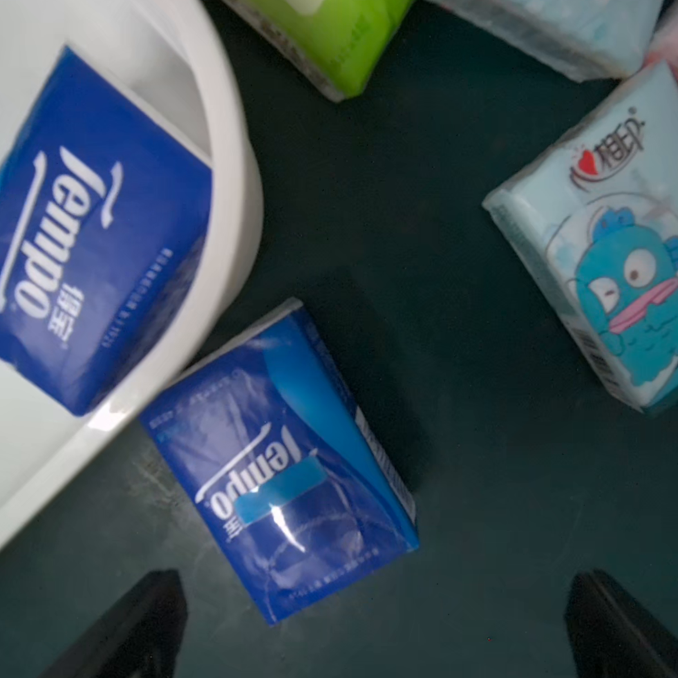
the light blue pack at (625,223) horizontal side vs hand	right
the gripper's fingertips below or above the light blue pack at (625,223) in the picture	below
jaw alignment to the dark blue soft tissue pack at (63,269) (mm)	left: 74; up: 54
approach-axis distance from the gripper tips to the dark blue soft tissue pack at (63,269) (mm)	40
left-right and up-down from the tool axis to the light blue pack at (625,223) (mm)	right: 63; up: 59
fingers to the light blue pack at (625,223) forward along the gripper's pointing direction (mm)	60
